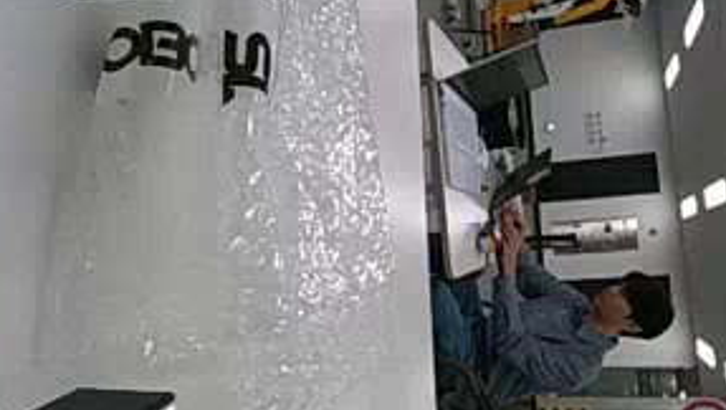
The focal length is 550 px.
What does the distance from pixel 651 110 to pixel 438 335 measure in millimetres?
8427

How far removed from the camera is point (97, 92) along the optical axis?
0.239 m

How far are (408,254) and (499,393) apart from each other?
58.67 inches

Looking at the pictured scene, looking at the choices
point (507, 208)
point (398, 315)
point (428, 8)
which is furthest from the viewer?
point (428, 8)

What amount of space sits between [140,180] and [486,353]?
6.019 feet

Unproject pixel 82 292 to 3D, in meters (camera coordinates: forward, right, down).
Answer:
(0.221, -0.103, 0.032)

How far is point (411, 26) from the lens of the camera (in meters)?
0.696

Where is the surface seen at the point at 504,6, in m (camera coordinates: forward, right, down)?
(6.452, 1.726, -2.424)

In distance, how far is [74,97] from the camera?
23.1cm

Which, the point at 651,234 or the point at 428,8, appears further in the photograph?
the point at 651,234

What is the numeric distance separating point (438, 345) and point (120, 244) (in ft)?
5.602

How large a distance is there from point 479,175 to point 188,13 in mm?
1373

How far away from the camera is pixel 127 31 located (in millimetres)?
230

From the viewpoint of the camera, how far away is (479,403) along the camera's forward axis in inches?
72.91

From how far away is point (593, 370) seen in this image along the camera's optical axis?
1744 millimetres

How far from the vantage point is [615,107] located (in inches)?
347.29

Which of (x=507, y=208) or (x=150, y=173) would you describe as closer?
(x=150, y=173)

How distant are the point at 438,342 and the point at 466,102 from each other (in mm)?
832

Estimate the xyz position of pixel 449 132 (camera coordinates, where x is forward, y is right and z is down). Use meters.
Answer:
(1.257, 0.201, -0.167)

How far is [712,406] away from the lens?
4.032 meters

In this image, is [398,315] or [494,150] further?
[494,150]

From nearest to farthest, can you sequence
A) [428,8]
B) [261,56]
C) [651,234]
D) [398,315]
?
[261,56], [398,315], [428,8], [651,234]

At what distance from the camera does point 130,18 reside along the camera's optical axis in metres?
0.239
